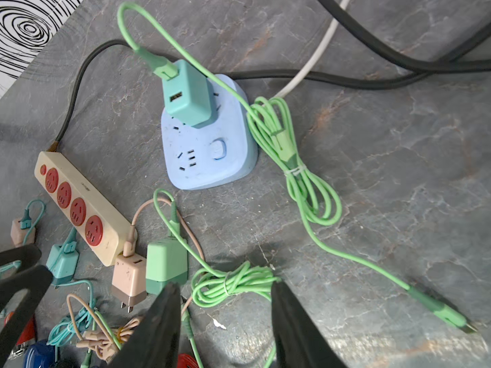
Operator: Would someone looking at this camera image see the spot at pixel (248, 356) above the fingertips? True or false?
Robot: false
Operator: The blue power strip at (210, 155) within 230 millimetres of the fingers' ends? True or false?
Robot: true
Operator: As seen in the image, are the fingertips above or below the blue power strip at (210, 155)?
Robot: below
